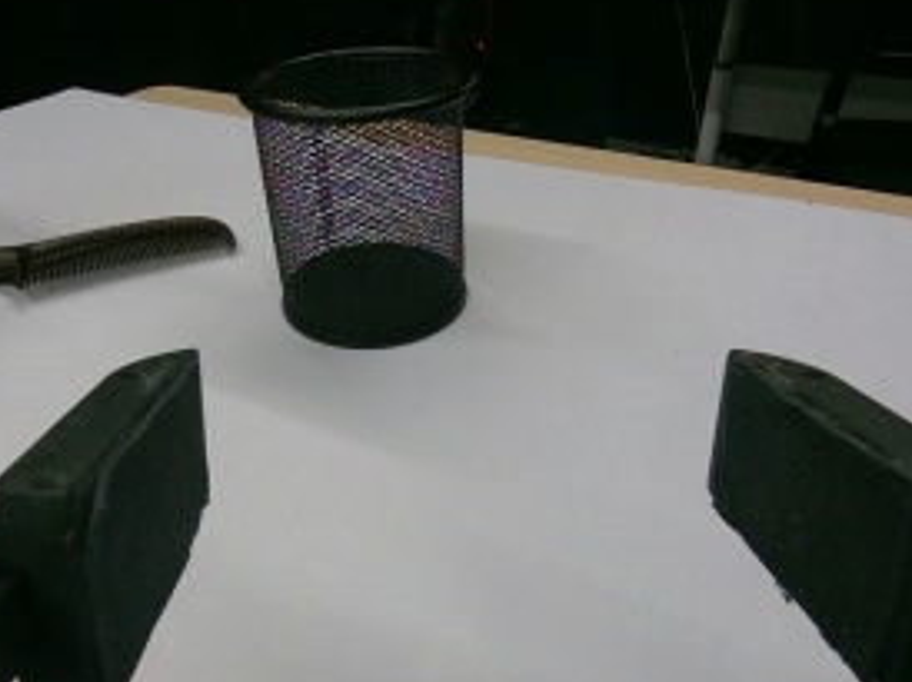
<question>Would a ruler show the cup as wider than 160 millimetres?</question>
<answer>no</answer>
<question>distance from camera to the comb, in mm?</question>
<answer>approx. 360 millimetres</answer>
<question>Length of the straight line joining the cup near column 364, row 191 and the comb near column 111, row 251, in mm?</question>
<answer>approx. 165 millimetres</answer>
<question>Can you estimate how long the cup is, in mm?</question>
<answer>approx. 128 millimetres</answer>
